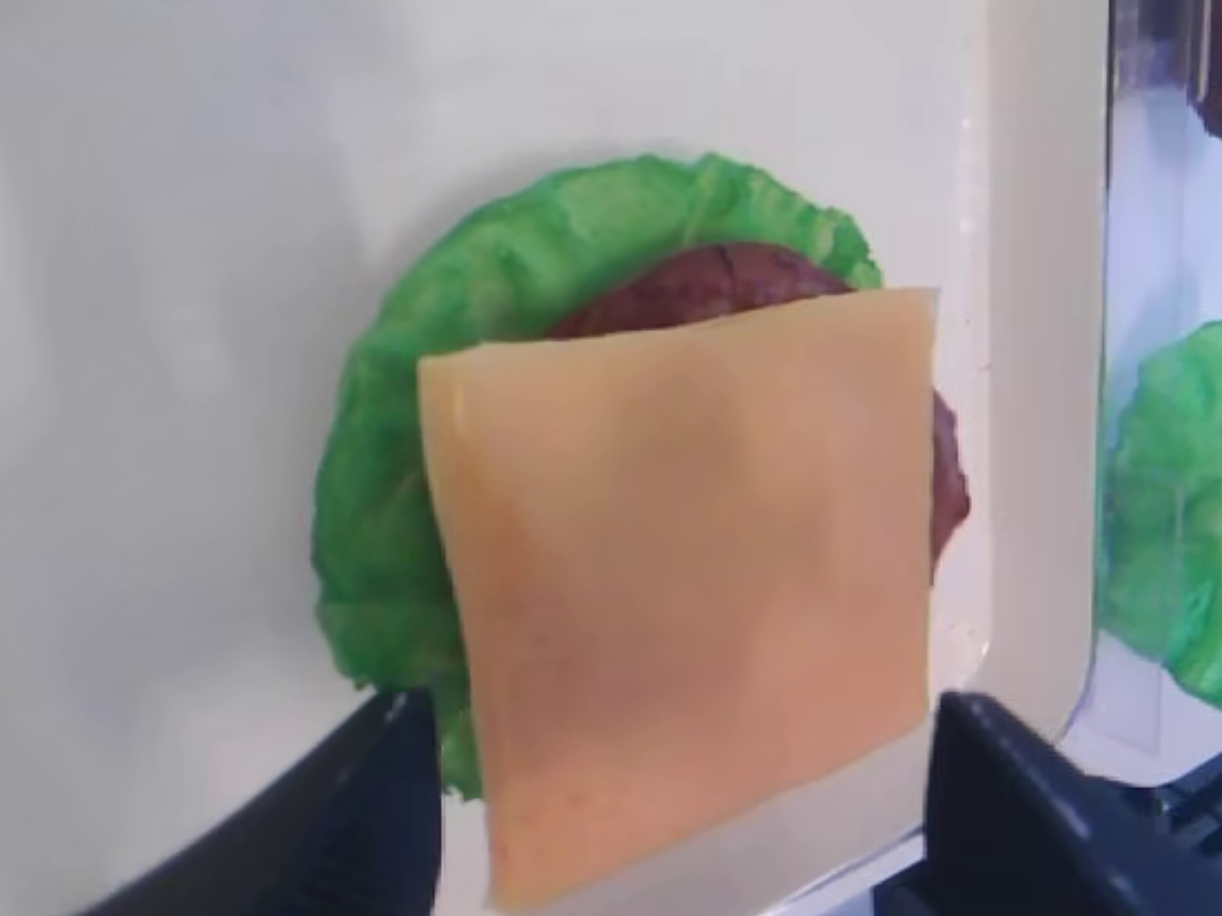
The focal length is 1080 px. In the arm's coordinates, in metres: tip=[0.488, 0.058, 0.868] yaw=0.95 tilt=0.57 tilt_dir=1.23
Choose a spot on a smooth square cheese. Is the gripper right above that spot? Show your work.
Smooth square cheese: pixel (690, 577)
Where the gripper would land: (552, 639)
Gap right in the picture ≈ 0.022 m
Gap up in the picture ≈ 0.006 m
Picture right, in the arm's axes = (cos(yaw), sin(yaw)) = (cos(0.95), sin(0.95)) = (0.582, 0.813)
Picture up, in the arm's axes = (-sin(yaw), cos(yaw)) = (-0.813, 0.582)
Move = gap right × picture right + gap up × picture up = 0.022 × (0.582, 0.813) + 0.006 × (-0.813, 0.582) = (0.008, 0.021) m
Target = tip + move = (0.488, 0.058) + (0.008, 0.021) = (0.496, 0.079) m
Distance to move = √(0.008² + 0.021²) = 0.022 m
Lined up (within 0.02 m)? 0.022 ≥ 0.02, so no
